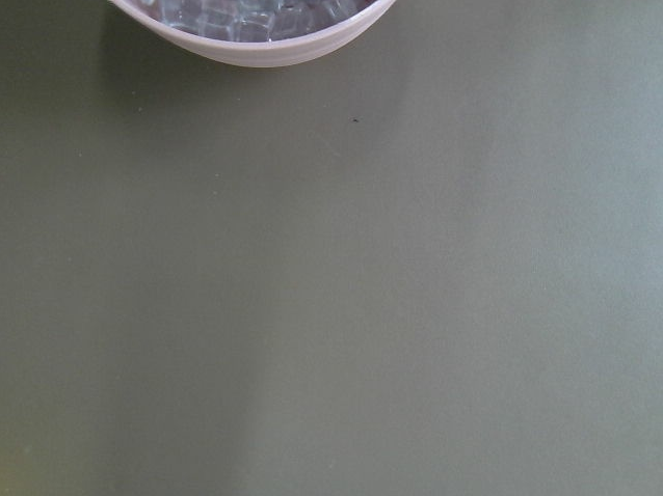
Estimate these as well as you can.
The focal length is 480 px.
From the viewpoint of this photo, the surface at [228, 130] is 32 cm away.
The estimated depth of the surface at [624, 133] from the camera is 33 cm.
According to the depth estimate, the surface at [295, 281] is 32 cm from the camera.
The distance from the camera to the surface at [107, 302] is 32 cm.
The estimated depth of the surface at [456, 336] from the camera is 32 cm.
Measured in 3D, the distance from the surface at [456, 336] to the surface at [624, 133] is 18 cm.
